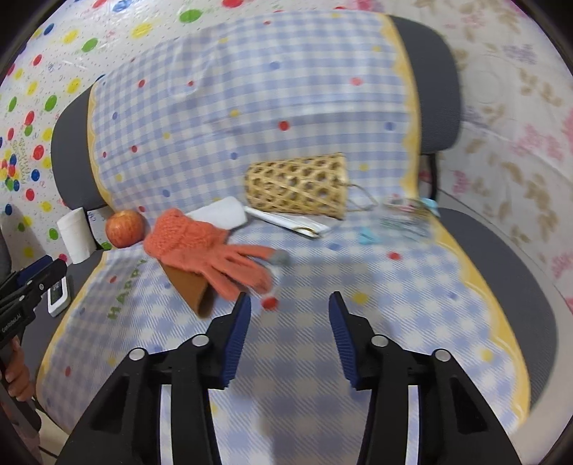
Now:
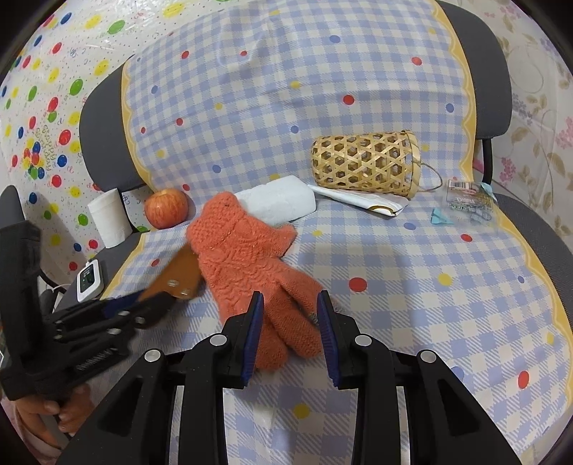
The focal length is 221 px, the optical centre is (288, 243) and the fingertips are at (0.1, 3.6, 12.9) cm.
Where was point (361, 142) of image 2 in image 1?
[291, 167]
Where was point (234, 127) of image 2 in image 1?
[180, 155]
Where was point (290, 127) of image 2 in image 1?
[229, 153]
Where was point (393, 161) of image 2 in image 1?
[320, 185]
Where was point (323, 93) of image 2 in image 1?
[260, 120]
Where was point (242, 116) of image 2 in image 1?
[187, 144]
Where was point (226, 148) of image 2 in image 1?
[173, 174]
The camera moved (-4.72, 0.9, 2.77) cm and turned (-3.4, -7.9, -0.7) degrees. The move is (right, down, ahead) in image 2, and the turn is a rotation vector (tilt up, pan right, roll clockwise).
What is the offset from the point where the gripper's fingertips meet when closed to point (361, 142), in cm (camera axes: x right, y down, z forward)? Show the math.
In image 1: (291, 167)
Lens distortion: too large to triangulate
Depth by eye ~ 23.8 cm
Right of the camera ~ 8.8 cm
Down from the camera ~ -12.3 cm
Offset = (right, down, depth) - fingertips = (8.8, -12.3, 23.8) - (0.1, 3.6, 12.9) = (8.7, -15.9, 10.9) cm
Is that point where the fingertips would close? no
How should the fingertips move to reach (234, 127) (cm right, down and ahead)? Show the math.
In image 1: (180, 155)
Lens distortion: too large to triangulate
Depth by eye ~ 27.7 cm
Right of the camera ~ -7.7 cm
Down from the camera ~ -16.6 cm
Offset = (right, down, depth) - fingertips = (-7.7, -16.6, 27.7) - (0.1, 3.6, 12.9) = (-7.8, -20.2, 14.8) cm
Is that point where the fingertips would close? no
